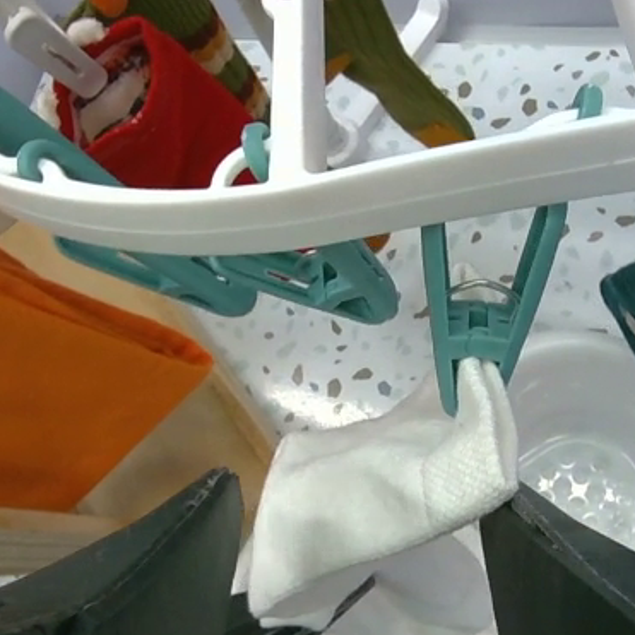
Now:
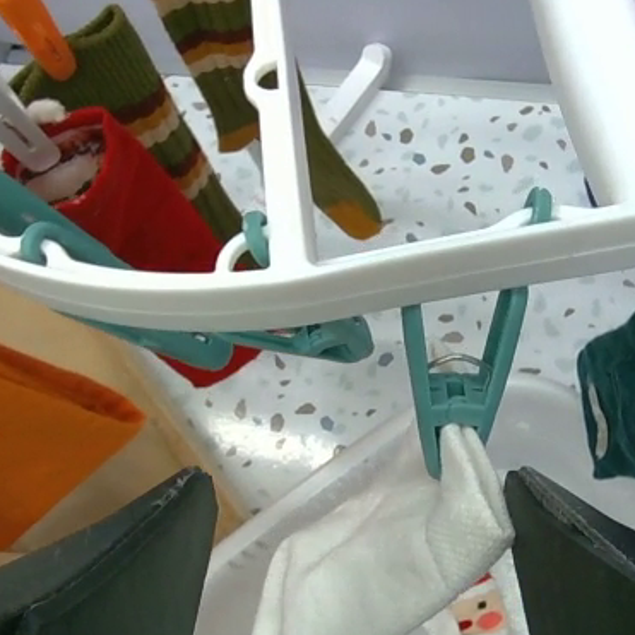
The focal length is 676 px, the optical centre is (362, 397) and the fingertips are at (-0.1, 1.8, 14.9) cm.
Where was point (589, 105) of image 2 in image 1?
out of view
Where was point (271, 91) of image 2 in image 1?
[286, 1]
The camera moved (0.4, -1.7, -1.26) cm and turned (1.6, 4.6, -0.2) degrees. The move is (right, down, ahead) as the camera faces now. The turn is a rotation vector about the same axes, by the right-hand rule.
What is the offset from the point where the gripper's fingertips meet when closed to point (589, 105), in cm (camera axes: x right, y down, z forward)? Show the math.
Match in image 1: out of view, so can't triangulate
Depth ≈ 14.4 cm
Right of the camera = (x − centre x) × depth / focal length = (589 − 362) × 14.4 / 676 = 4.8 cm
Down from the camera = (y − centre y) × depth / focal length = (105 − 397) × 14.4 / 676 = -6.2 cm
From the fingertips = (right, down, depth) − fingertips = (4.8, -6.2, 14.4) − (-0.1, 1.8, 14.9) = (4.9, -8.0, -0.5) cm
Would the fingertips close on that exact spot? no
